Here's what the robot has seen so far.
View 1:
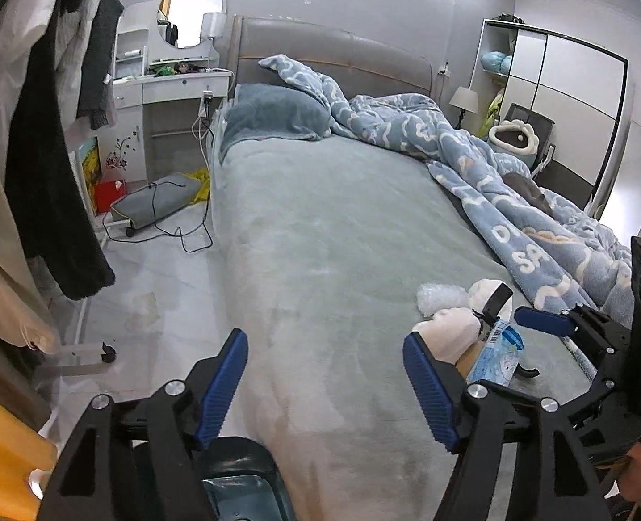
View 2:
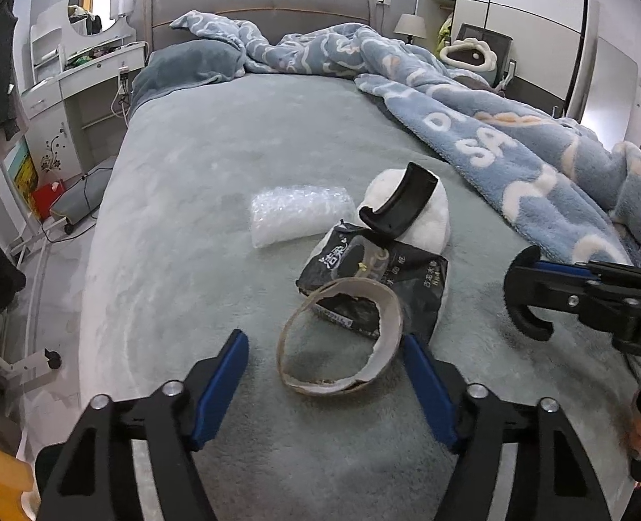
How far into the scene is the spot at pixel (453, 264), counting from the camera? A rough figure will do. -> That's 17 cm.
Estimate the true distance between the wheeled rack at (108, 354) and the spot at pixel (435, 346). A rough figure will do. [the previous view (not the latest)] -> Somewhere around 78 cm.
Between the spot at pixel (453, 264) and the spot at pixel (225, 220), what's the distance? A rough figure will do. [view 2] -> Roughly 16 cm.
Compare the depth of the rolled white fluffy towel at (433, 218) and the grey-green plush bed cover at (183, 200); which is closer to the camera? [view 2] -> Going with the rolled white fluffy towel.
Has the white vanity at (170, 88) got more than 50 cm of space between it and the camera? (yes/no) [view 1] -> Yes.
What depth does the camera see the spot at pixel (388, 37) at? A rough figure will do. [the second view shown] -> I'd estimate 162 cm.
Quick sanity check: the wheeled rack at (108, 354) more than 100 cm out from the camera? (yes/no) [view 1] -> No.
